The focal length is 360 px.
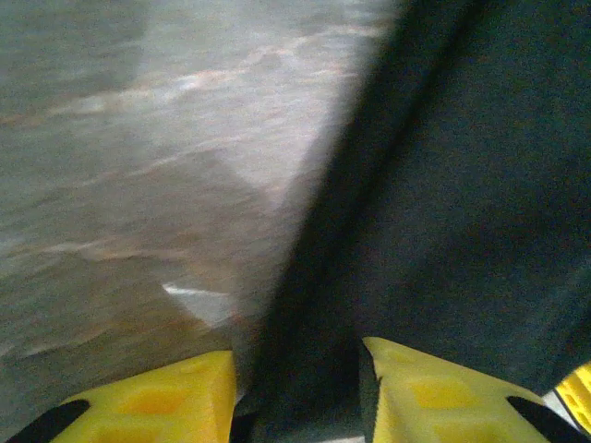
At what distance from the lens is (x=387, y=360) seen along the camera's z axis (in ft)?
0.26

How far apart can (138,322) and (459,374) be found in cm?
6.5

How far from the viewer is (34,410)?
7.1 cm

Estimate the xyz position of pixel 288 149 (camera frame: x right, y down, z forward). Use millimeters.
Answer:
(-1, -15, 77)

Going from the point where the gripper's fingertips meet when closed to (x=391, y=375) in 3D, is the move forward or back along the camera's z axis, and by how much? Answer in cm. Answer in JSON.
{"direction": "back", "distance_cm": 2.2}

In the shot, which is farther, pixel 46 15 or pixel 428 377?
pixel 428 377

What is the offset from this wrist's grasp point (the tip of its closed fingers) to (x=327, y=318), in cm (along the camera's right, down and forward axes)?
(0.9, -0.7, 1.0)

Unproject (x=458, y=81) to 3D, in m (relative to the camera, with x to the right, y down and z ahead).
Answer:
(0.043, -0.036, 0.093)

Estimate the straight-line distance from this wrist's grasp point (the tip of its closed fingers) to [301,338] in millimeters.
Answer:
8

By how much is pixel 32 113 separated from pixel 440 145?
0.09m

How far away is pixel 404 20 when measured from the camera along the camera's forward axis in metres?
0.08

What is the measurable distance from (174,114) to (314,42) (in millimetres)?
30

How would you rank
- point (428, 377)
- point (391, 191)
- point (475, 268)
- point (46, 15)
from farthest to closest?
point (475, 268) → point (391, 191) → point (428, 377) → point (46, 15)

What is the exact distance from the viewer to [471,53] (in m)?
0.09

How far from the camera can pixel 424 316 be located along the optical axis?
12.9 cm

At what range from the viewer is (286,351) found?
101 millimetres

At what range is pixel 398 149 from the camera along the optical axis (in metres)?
0.09

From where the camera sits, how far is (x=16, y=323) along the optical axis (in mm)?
62

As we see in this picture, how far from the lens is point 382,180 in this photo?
0.315 ft

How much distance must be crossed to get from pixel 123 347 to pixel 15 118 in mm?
48

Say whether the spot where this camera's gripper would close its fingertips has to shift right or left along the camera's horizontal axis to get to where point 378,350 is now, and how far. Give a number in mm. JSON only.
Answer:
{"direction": "right", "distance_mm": 19}

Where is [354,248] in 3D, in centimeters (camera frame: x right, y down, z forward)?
(1.7, 0.7, 10.0)

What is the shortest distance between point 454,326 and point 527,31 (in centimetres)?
10.4

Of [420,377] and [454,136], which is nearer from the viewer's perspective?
[420,377]

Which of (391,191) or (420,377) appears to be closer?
(420,377)

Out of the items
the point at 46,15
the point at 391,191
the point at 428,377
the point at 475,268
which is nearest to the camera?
the point at 46,15

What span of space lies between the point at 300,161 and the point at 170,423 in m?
0.06
